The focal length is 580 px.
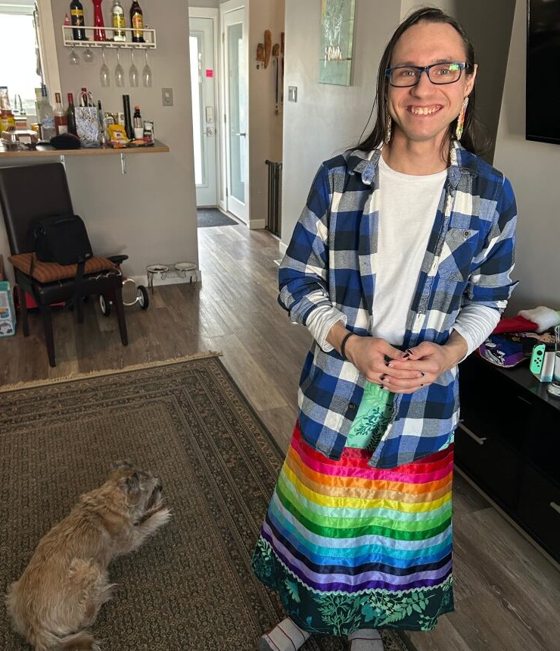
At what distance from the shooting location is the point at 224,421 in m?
2.68

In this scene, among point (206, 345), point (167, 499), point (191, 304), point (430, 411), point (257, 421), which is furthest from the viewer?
point (191, 304)

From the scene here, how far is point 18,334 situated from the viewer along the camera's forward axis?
3572 mm

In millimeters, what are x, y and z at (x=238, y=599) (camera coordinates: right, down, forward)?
(-131, 852, 1786)

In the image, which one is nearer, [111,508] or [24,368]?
[111,508]

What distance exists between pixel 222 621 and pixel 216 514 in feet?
1.50

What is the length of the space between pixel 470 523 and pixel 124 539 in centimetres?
124

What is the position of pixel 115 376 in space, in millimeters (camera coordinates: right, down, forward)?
(-883, 272, 3082)

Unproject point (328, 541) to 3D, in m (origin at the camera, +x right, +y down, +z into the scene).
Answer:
(0.11, 0.51, 1.36)

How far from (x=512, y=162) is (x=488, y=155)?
495 mm

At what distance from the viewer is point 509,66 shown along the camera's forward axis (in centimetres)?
237

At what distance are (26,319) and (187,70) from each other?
6.76 ft

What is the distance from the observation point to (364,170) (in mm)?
1135

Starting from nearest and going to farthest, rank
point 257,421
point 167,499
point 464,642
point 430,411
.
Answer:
point 430,411 < point 464,642 < point 167,499 < point 257,421

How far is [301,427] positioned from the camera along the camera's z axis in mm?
1334

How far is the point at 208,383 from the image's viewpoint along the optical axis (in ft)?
9.91

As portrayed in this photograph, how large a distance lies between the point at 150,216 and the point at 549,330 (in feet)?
10.1

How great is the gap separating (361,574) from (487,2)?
9.38 ft

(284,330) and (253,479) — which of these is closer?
(253,479)

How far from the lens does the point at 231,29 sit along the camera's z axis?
232 inches

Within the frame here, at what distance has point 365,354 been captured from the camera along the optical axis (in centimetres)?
112

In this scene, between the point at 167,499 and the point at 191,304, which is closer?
the point at 167,499

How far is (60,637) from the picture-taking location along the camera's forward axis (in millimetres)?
1562
